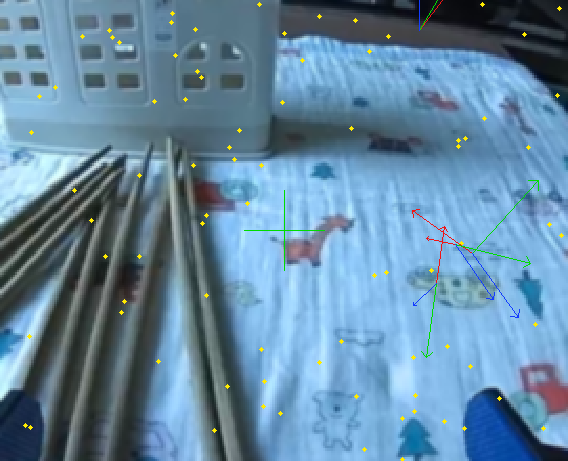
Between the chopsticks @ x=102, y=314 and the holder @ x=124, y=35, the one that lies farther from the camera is the holder.
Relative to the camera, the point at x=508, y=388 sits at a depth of 8 inches.
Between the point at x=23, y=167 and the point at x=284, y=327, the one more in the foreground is the point at x=284, y=327.
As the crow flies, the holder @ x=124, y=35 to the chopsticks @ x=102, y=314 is 6 inches.
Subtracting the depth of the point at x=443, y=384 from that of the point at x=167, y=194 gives 3 inches.
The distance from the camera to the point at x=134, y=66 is 11 inches.
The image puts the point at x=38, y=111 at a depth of 12 inches.
